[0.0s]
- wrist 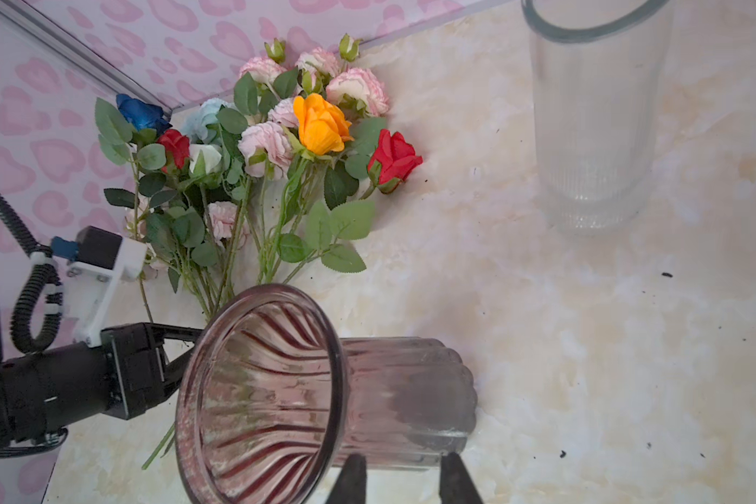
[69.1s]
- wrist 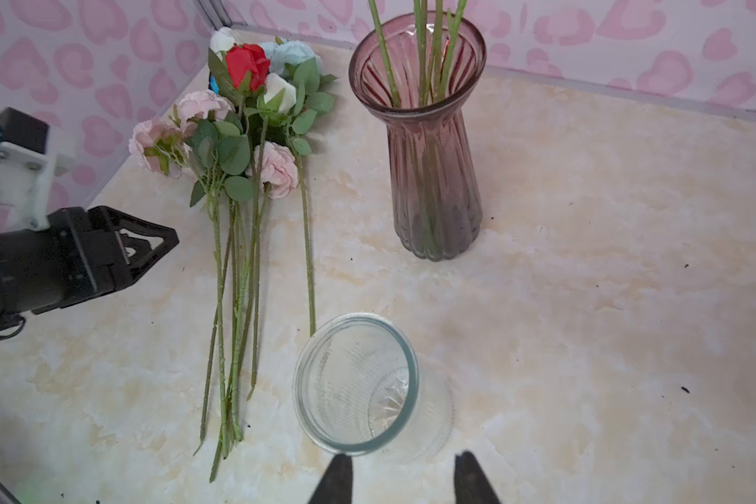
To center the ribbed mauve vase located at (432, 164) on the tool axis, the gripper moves 3.0 centimeters to the right and 2.3 centimeters up.
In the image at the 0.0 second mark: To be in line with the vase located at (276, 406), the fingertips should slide 6.5 centimeters to the left.
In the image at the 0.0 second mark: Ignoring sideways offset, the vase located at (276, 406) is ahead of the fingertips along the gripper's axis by 8.4 centimeters.
